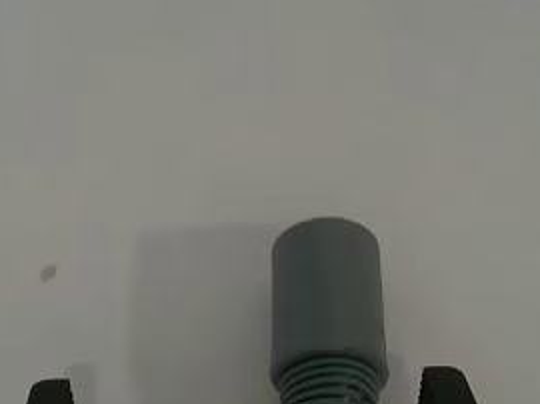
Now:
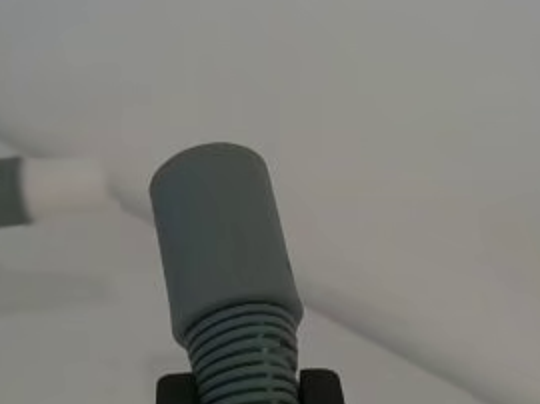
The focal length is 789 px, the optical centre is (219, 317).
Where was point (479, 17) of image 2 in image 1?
out of view
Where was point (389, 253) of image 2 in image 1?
out of view
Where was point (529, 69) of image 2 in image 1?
out of view
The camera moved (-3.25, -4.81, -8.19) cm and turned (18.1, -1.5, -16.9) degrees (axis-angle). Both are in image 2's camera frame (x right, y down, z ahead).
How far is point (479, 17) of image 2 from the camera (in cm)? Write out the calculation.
Match in image 1: out of view, so can't triangulate
Depth by eye ≈ 31.1 cm
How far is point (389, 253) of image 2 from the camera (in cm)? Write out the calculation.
Match in image 1: out of view, so can't triangulate
Depth by eye ≈ 39.4 cm
